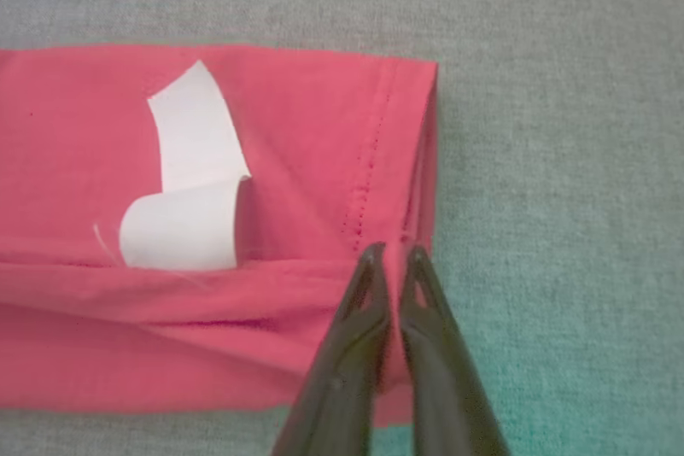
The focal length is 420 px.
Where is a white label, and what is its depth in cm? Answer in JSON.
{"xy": [191, 180], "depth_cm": 12.5}
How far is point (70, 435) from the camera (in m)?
0.12
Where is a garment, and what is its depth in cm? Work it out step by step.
Location: (13, 162)
Edge pixels: (123, 412), (142, 46)
Span in pixels = sqrt((142 - 123)**2 + (412 - 46)**2) = 366 px
True span ~ 11.9 cm
Distance from the camera = focal length * true span / span in pixels = 420 * 11.9 / 366 = 13.7 cm
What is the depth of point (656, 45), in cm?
15.3
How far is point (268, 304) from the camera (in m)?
0.11
